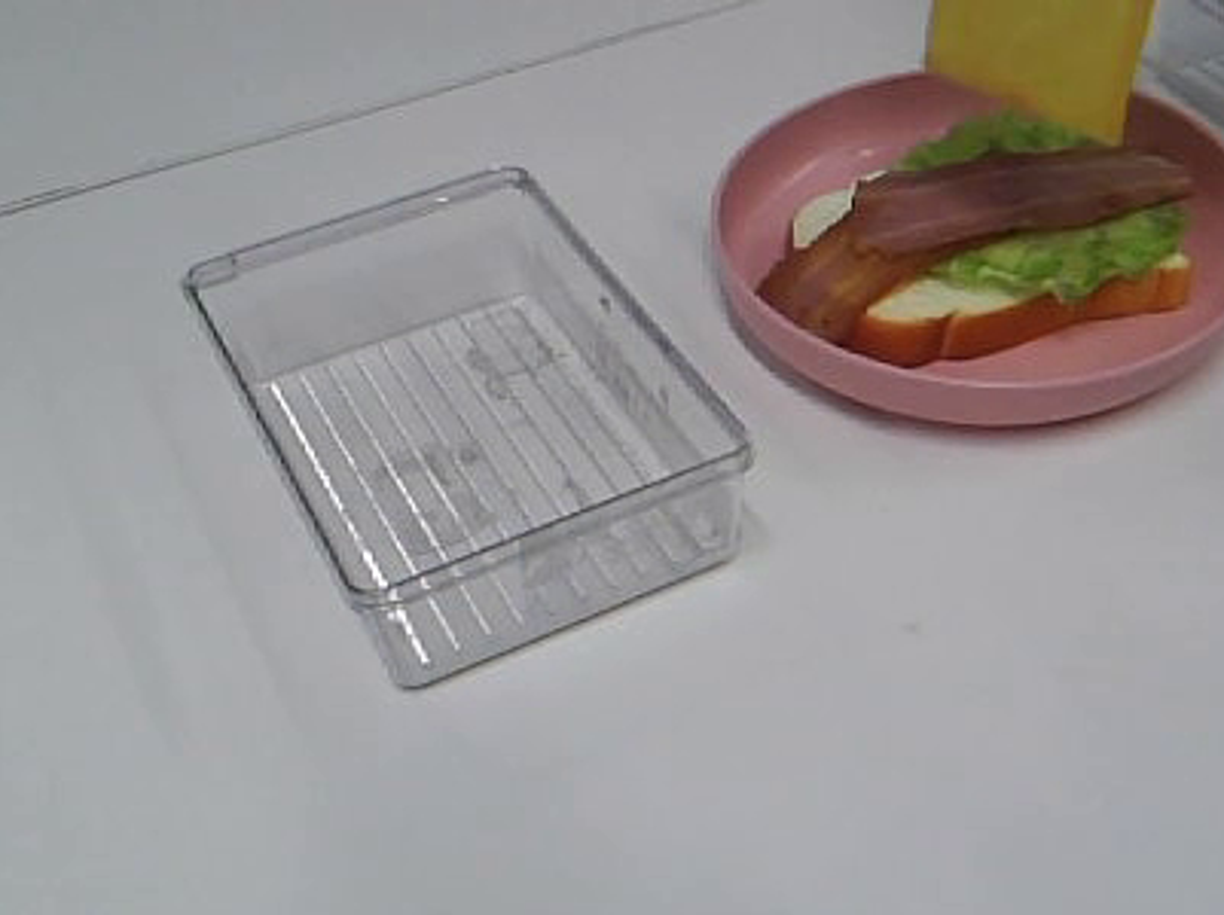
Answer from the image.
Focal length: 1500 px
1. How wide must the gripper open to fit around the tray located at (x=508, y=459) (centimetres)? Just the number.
13.6
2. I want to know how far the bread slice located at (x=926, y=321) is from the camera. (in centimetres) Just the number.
54.5
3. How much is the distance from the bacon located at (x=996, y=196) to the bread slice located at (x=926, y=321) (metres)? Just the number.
0.063
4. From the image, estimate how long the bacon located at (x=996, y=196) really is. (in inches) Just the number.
5.2
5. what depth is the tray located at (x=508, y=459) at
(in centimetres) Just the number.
53.8
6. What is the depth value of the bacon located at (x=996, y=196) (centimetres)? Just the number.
56.7
